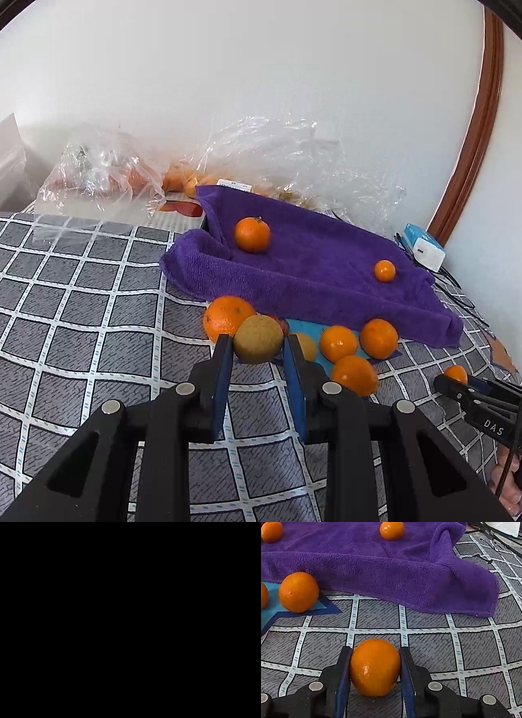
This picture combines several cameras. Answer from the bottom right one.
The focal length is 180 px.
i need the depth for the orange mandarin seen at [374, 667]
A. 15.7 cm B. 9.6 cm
B.
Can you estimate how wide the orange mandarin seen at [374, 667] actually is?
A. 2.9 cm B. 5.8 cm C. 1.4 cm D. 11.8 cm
A.
